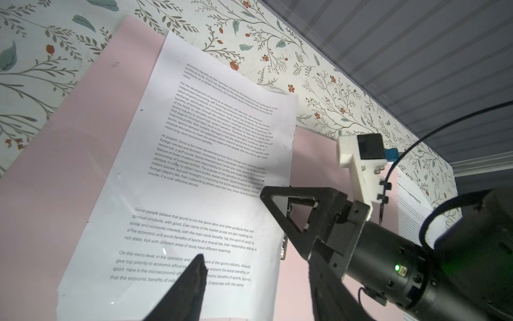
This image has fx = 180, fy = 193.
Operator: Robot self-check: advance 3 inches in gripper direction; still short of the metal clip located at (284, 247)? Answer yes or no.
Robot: yes
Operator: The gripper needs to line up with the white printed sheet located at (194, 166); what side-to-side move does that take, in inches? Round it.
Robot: left: 3 inches
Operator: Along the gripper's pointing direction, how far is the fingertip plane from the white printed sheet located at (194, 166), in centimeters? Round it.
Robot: 14 centimeters
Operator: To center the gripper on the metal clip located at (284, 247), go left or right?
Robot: right
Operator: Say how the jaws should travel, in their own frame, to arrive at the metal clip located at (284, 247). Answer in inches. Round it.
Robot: right: 2 inches, down: 5 inches, forward: 4 inches
